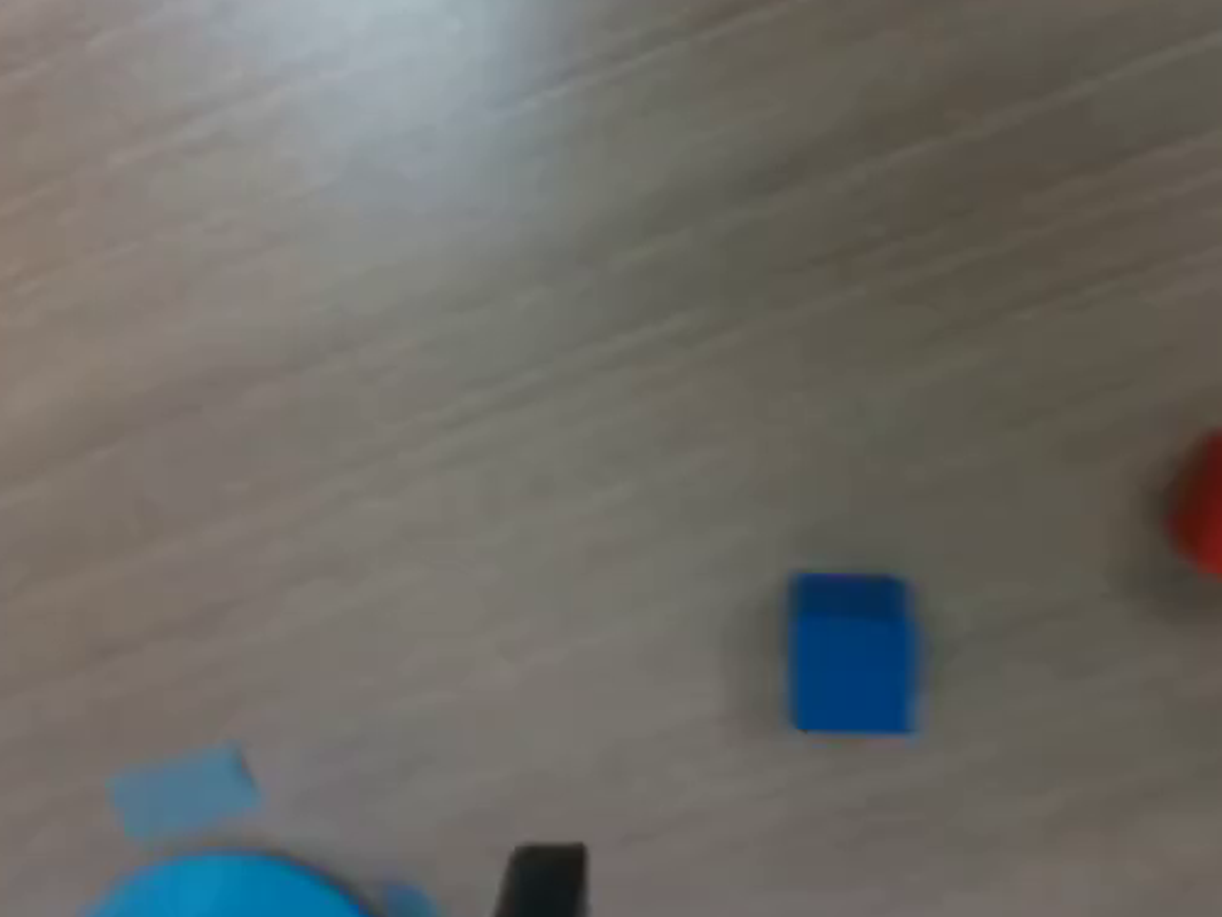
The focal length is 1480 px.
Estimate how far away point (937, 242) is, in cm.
31.4
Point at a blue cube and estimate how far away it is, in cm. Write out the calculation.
Pixel: (852, 657)
Endpoints: (853, 574), (853, 732)
Size in pixels = 732 - 574 = 158 px
Physical size: about 3.5 cm
Depth = focal length * physical size / size in pixels = 1480 * 3.5 / 158 = 32.8 cm
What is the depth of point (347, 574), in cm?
33.5
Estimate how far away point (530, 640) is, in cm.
33.6
